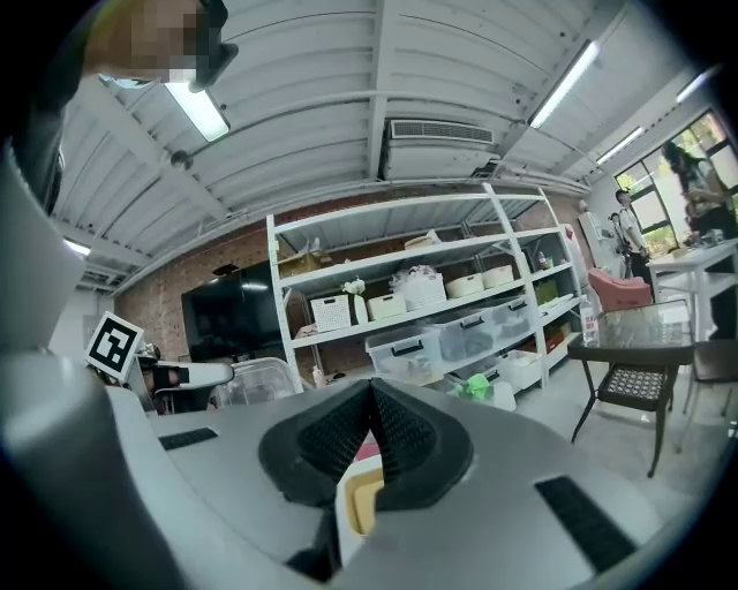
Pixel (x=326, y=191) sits 1803 mm from the camera.
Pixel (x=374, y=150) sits 1532 mm from the camera.
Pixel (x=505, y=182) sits 2038 mm from the camera.
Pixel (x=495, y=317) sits 1083 mm from the camera.
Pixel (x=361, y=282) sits 1161 mm from the camera.
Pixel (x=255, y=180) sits 1650 mm from the camera.
